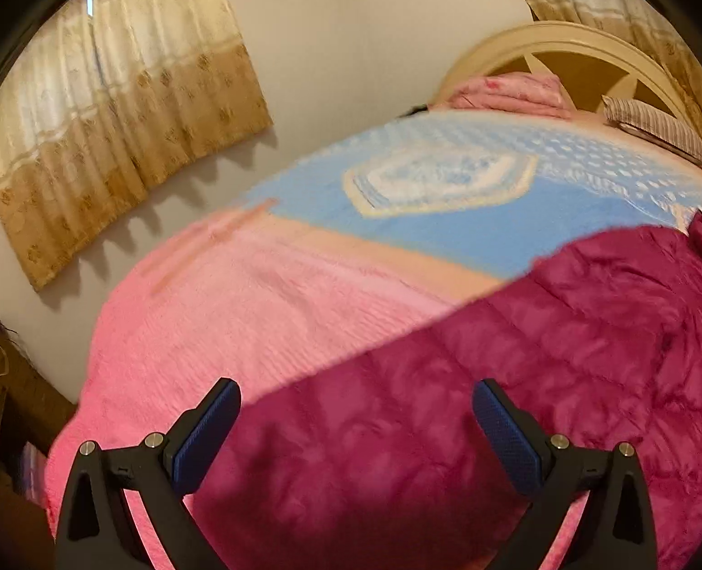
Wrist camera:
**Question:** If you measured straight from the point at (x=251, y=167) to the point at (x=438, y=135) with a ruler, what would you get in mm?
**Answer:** ~1072 mm.

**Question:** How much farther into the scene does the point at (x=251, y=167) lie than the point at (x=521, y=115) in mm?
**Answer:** ~615 mm.

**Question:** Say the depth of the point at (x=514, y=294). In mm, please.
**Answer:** ~157 mm.

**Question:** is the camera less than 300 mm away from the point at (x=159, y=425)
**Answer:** Yep.

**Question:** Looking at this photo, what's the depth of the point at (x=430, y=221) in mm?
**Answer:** ~290 mm.

